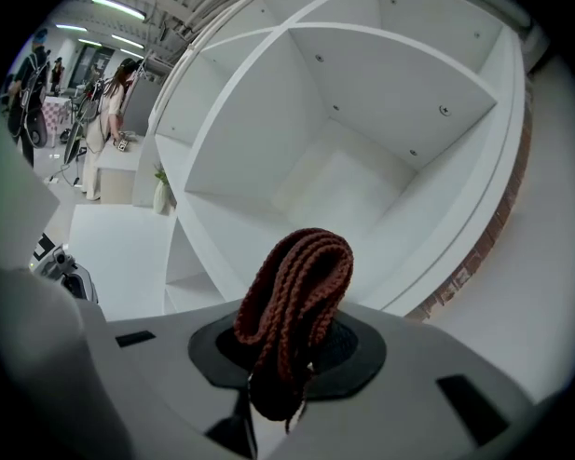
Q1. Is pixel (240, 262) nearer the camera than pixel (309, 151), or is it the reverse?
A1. Pixel (240, 262)

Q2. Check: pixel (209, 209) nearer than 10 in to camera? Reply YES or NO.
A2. YES

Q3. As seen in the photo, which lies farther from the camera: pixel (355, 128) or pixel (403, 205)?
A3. Pixel (355, 128)

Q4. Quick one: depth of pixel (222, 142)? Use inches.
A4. ~7.1 in

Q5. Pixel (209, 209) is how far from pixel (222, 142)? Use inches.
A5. ~4.1 in

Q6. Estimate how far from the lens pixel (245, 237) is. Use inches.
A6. ~7.8 in

